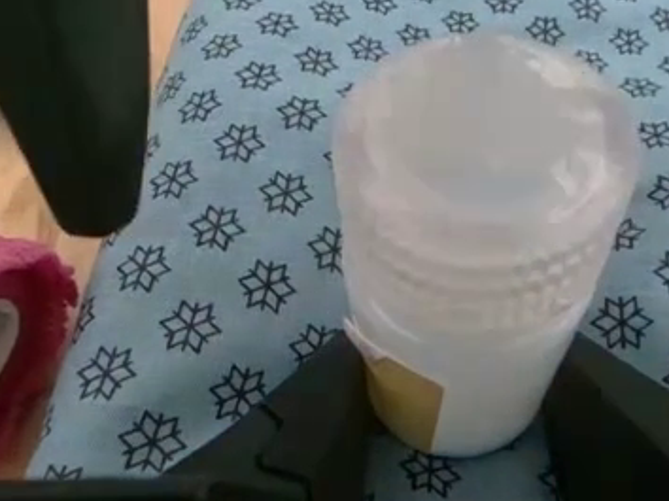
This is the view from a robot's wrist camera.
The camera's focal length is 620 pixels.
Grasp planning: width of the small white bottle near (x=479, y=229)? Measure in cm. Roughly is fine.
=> 3 cm
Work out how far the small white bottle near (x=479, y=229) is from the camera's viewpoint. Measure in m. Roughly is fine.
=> 0.06 m
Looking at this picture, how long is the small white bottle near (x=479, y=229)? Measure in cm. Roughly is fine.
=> 6 cm
